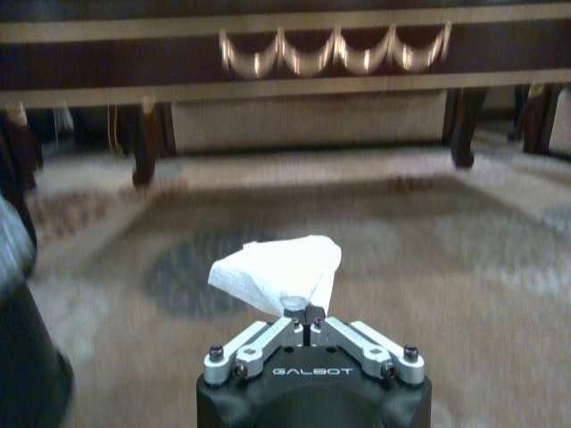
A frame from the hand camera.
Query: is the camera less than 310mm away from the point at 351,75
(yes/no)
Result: no
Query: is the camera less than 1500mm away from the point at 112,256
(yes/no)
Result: yes
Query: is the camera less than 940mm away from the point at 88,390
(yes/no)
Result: yes
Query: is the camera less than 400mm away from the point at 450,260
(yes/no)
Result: no
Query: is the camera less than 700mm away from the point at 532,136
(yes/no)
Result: no
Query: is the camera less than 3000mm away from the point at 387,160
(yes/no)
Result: yes
